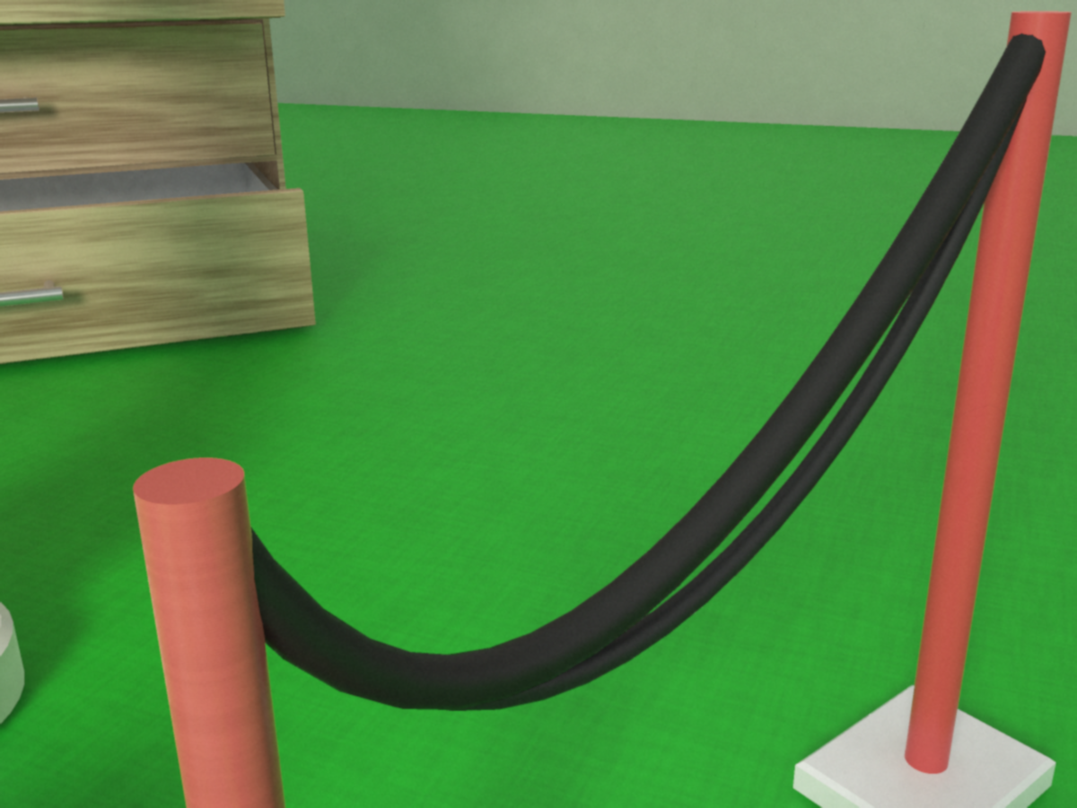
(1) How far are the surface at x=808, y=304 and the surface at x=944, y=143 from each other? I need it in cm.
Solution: It comes to 112.3 cm.
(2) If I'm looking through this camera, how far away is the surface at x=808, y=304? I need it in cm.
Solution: It's about 102.4 cm away.
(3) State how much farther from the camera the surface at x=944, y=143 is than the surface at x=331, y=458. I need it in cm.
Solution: Close to 125.2 cm.
